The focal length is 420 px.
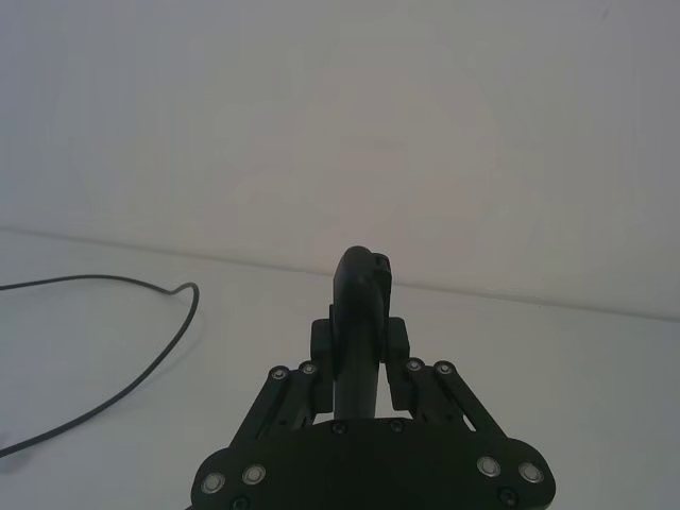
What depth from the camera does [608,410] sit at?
324 mm

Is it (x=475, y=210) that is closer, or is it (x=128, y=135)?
(x=475, y=210)

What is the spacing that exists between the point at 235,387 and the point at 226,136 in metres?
0.314

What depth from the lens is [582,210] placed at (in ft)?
1.468

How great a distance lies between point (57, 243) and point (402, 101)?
20.48 inches

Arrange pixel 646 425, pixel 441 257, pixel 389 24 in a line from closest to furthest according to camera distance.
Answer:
pixel 646 425 → pixel 389 24 → pixel 441 257

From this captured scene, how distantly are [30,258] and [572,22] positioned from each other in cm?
67.8

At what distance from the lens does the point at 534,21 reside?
0.377 meters

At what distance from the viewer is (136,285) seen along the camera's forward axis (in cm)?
49.8

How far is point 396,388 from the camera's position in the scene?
0.494 ft

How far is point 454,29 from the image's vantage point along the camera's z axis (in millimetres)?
398

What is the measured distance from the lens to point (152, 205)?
599mm

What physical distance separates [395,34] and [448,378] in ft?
1.240

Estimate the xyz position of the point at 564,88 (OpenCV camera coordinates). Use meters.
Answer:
(0.213, -0.160, 0.397)

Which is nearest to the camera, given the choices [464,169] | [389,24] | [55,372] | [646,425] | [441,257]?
[646,425]

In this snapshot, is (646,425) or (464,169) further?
(464,169)

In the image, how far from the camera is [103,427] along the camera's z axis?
31.0 cm

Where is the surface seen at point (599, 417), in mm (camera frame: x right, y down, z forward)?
(199, 125, 318)

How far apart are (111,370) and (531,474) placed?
0.366 metres

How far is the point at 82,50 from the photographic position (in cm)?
51.2

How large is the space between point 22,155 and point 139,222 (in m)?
0.198

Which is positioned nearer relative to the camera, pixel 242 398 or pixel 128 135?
pixel 242 398

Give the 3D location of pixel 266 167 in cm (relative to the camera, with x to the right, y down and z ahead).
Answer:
(-9.5, -11.0, 52.5)
